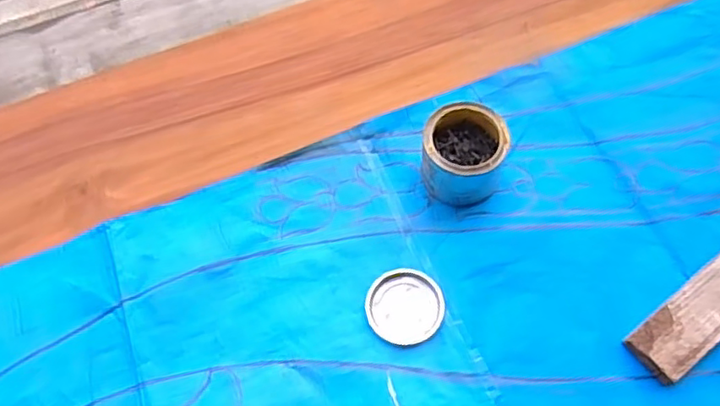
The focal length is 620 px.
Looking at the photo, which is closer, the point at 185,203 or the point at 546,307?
the point at 546,307

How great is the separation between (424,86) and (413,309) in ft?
0.77

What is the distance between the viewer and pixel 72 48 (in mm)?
2051

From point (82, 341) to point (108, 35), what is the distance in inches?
70.97

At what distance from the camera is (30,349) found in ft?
1.74

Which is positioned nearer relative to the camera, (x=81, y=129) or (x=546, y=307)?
(x=546, y=307)

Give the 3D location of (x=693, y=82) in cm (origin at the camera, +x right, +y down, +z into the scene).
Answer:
(33.0, -11.9, 60.9)

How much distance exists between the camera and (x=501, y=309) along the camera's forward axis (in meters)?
0.51

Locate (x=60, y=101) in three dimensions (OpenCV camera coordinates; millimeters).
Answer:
(-308, -104, 634)

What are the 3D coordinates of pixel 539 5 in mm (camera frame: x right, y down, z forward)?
(191, -210, 657)

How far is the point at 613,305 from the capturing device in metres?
0.51

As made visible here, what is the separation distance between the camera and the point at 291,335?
1.698 ft

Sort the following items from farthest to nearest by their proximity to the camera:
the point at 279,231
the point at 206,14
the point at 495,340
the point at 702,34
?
the point at 206,14 → the point at 702,34 → the point at 279,231 → the point at 495,340

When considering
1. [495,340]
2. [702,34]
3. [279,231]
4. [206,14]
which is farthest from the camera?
[206,14]

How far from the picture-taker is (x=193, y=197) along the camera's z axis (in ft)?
1.89

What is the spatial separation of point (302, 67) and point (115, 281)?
27.9 centimetres

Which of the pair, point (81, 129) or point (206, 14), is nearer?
point (81, 129)

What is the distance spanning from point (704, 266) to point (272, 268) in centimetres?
36.6

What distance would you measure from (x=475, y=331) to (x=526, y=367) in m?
0.05

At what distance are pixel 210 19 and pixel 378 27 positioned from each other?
1.56 metres

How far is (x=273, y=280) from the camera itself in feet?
1.77

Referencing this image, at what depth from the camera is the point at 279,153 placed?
596mm

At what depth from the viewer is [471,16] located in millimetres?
660
